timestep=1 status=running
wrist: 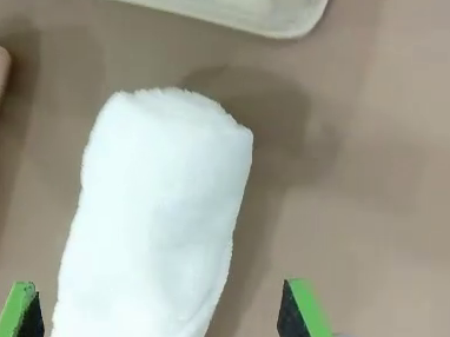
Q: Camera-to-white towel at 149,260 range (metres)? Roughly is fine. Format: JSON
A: {"value_m": 0.18}
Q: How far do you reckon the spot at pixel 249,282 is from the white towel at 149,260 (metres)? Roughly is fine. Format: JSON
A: {"value_m": 0.09}
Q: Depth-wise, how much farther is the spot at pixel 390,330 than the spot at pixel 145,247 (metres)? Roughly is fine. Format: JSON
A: {"value_m": 0.04}
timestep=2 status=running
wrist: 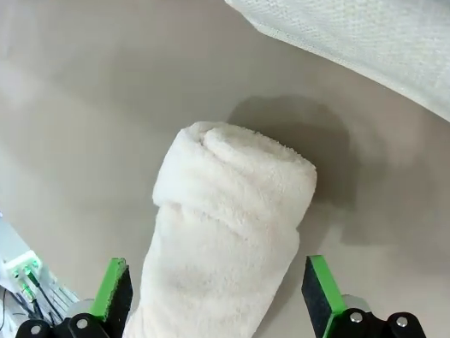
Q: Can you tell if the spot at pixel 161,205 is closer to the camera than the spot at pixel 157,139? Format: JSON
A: {"value": true}
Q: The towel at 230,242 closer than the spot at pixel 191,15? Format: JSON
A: {"value": true}
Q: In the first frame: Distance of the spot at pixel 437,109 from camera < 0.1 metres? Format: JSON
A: {"value": false}
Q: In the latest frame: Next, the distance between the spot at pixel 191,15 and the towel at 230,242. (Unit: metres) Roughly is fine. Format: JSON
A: {"value_m": 0.15}
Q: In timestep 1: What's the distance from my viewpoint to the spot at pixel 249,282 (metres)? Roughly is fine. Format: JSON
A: {"value_m": 0.25}
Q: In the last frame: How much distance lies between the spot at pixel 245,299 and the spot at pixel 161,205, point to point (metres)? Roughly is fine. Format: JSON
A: {"value_m": 0.06}
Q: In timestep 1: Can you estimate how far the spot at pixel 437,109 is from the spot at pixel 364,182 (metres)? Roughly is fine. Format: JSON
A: {"value_m": 0.06}
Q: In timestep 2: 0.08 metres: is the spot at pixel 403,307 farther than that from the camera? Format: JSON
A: {"value": true}
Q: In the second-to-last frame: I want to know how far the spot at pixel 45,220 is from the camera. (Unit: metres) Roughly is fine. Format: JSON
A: {"value_m": 0.29}
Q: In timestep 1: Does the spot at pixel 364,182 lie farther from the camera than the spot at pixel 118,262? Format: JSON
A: {"value": true}
